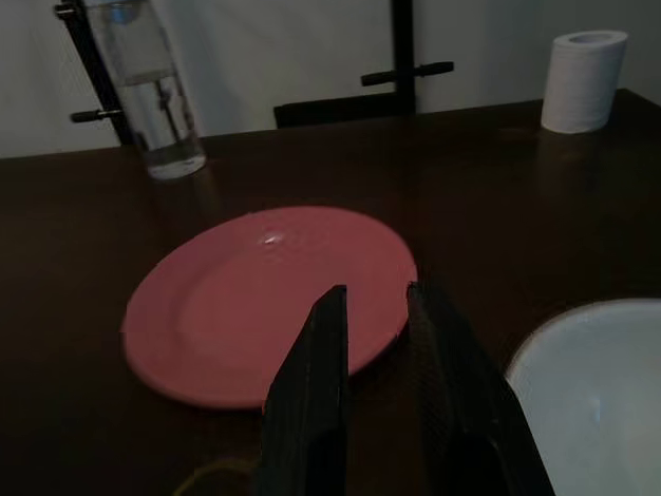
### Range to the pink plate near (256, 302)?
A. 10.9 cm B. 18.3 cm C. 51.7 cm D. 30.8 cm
D

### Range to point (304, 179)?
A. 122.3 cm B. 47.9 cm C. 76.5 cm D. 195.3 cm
B

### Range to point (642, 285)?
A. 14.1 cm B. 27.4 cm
B

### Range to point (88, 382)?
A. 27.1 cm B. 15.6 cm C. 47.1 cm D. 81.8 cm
A

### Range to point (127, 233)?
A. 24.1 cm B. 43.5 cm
B

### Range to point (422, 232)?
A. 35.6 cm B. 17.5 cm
A

